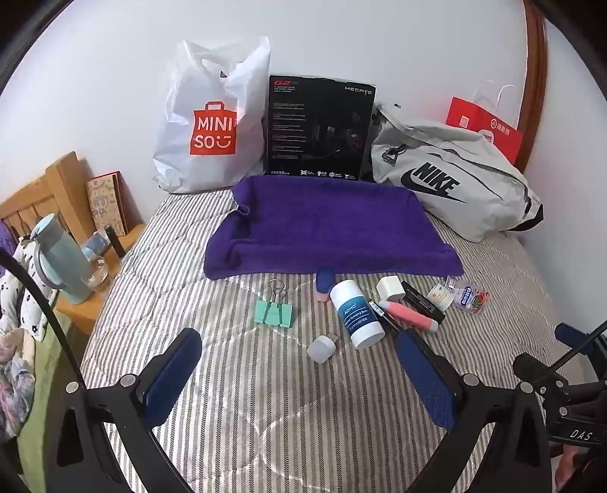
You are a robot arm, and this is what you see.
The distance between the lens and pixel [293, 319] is 26.4 centimetres.
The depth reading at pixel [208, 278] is 29.6 centimetres.
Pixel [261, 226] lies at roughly 36.6 centimetres from the camera.
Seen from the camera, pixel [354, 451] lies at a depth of 16.1 centimetres.
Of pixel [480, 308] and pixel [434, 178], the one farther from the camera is pixel [434, 178].
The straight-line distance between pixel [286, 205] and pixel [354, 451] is 38.4 centimetres.
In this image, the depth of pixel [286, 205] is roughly 41.3 centimetres.
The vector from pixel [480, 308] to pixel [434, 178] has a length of 26.6 centimetres.
